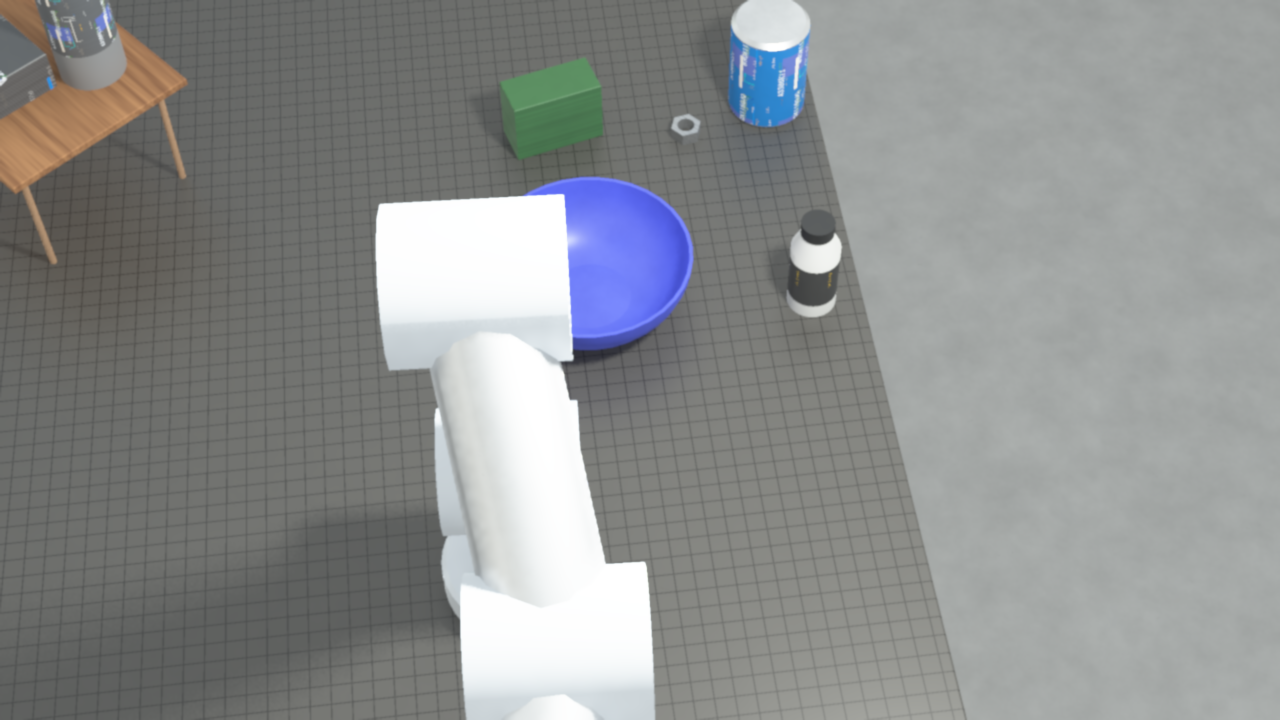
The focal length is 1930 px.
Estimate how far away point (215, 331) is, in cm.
173.6
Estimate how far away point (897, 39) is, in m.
2.845
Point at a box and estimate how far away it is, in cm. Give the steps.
Pixel: (551, 108)
Endpoints: (503, 122), (601, 94)
Apparent size = sqrt((601 - 503)^2 + (122 - 94)^2) = 102 px
True size: about 9.8 cm
Depth = focal length * true size / apparent size = 1930 * 9.8 / 102 = 185.4 cm
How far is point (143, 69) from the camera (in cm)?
174.9
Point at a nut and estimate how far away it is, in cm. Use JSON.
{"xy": [687, 124], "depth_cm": 187.7}
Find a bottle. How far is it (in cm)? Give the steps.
Pixel: (814, 265)
Endpoints: (790, 261), (839, 265)
Apparent size = sqrt((839 - 790)^2 + (265 - 261)^2) = 49 px
True size: about 4.3 cm
Depth = focal length * true size / apparent size = 1930 * 4.3 / 49 = 169.4 cm
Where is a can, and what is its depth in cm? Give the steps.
Pixel: (768, 61)
Endpoints: (730, 61), (806, 64)
Apparent size = sqrt((806 - 730)^2 + (64 - 61)^2) = 76 px
True size: about 7.2 cm
Depth = focal length * true size / apparent size = 1930 * 7.2 / 76 = 182.8 cm
